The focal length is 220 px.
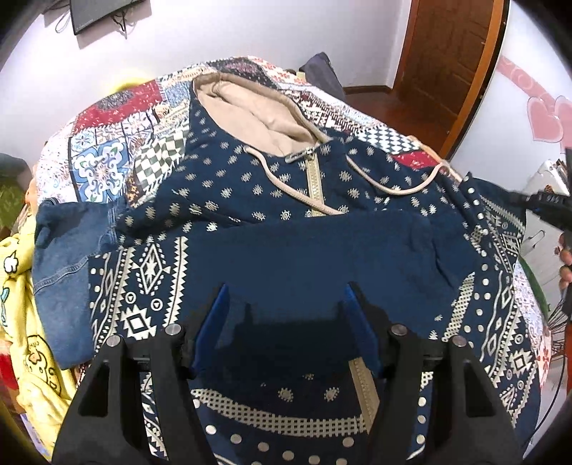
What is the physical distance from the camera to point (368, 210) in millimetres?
206

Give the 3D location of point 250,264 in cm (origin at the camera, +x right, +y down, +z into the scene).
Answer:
(-2.9, 2.8, 17.8)

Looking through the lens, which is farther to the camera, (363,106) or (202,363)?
(363,106)

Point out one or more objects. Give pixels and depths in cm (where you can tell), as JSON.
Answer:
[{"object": "yellow printed garment", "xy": [21, 322]}, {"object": "navy patterned zip hoodie", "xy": [286, 200], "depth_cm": 20.5}, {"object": "wooden door", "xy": [447, 53]}, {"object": "patchwork quilt", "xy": [107, 143], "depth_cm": 29.7}]

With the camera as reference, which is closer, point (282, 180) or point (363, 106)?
point (282, 180)

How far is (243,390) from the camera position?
0.124m

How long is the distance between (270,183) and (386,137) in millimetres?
270

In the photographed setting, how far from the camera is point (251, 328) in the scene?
0.500 feet

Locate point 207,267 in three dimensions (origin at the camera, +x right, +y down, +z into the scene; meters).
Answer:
(-0.068, 0.031, 0.177)

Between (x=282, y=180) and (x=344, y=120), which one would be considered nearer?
(x=282, y=180)

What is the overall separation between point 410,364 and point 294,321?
0.358ft

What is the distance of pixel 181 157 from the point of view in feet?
0.916

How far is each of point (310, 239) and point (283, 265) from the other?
33mm

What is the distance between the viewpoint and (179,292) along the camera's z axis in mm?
169

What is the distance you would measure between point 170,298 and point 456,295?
26.9 cm

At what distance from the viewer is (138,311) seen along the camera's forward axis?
0.157 metres

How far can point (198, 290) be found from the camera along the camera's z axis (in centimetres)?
16.9

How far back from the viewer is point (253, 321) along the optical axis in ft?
0.510
